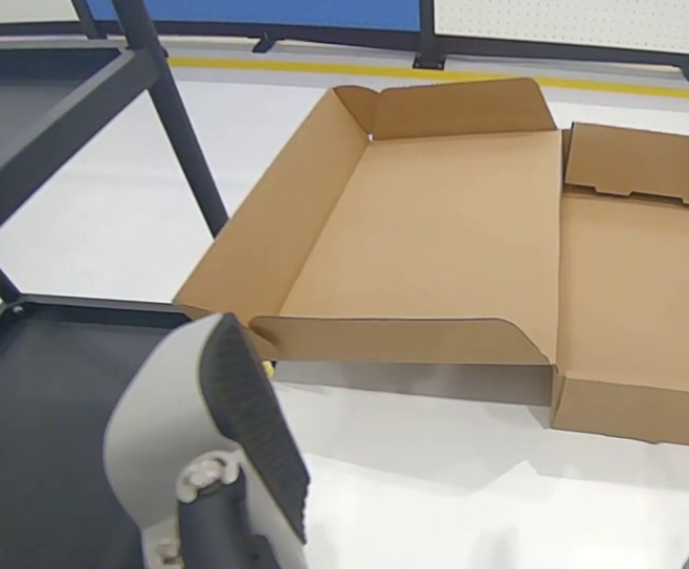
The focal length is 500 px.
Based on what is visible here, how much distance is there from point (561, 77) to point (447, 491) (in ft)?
7.263

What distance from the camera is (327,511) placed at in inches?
12.59

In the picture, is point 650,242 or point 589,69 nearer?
point 650,242

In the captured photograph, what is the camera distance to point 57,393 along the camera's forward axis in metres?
0.641

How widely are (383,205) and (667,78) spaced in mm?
2239

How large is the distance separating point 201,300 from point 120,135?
1732mm

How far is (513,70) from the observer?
209.1 centimetres

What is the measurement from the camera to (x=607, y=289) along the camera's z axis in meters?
0.419

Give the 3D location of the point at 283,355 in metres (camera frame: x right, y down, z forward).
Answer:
(-0.040, 0.047, 0.347)

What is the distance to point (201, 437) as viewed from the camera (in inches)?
3.72

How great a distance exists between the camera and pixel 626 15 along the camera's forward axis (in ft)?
6.149

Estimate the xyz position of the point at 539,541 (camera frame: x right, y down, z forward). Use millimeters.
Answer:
(117, 159, 279)

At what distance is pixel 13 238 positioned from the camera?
153.1cm

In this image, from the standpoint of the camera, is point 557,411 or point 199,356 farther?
point 557,411

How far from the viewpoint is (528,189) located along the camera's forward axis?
1.425 feet

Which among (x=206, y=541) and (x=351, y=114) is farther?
(x=351, y=114)

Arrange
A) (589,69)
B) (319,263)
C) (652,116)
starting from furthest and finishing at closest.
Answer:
(589,69), (652,116), (319,263)

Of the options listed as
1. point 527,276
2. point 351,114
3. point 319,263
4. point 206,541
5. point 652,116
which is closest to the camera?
point 206,541

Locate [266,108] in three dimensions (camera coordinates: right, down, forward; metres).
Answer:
(-0.273, -0.635, 1.978)

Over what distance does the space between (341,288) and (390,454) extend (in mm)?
134

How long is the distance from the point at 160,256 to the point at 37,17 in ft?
4.663

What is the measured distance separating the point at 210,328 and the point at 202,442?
0.027 m

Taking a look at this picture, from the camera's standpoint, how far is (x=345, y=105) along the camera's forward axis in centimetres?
54.6
